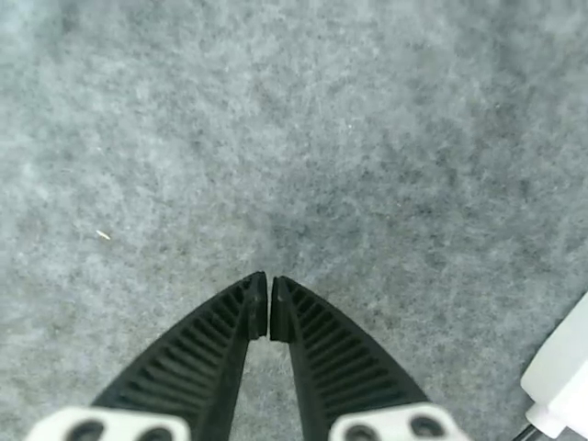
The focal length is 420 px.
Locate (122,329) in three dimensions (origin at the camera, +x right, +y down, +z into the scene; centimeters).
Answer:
(-5.5, 3.7, 13.9)

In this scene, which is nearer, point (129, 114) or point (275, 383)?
point (129, 114)

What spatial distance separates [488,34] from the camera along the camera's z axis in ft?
0.413

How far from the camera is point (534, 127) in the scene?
0.133 meters

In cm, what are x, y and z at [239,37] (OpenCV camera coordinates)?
(-1.5, -5.2, 12.1)

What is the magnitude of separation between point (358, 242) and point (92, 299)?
0.089 m

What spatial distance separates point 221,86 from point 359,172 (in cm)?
5.0

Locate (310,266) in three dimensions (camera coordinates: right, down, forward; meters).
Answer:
(0.007, 0.017, 0.138)

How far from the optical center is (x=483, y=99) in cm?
13.0

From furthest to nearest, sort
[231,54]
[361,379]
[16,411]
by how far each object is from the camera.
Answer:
[16,411], [231,54], [361,379]

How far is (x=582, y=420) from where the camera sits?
0.448ft

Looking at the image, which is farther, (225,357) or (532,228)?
(532,228)

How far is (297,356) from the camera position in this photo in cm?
10.0

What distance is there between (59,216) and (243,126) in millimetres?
63

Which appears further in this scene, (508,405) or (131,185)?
(508,405)

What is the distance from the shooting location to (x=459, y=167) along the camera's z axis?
134 mm

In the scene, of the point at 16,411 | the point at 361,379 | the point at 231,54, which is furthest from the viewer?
the point at 16,411

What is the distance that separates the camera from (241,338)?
0.107m

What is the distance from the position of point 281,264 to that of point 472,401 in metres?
0.088

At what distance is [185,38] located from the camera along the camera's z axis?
12.0 centimetres

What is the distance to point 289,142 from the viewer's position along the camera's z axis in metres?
0.129

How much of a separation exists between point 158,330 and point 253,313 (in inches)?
1.77

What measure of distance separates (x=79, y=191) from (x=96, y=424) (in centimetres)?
7.8
